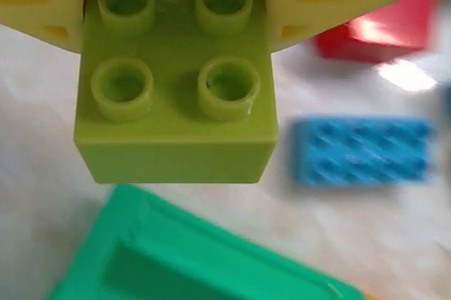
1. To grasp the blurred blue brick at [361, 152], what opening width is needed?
Close to 1.2 in.
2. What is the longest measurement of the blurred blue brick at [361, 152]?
I make the blurred blue brick at [361, 152] about 2.5 in.
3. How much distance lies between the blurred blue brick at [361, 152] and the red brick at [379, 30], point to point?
It's about 2.1 in.
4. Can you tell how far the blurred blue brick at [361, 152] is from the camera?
The camera is 7.6 in from the blurred blue brick at [361, 152].
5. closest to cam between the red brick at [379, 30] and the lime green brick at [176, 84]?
Closer: the lime green brick
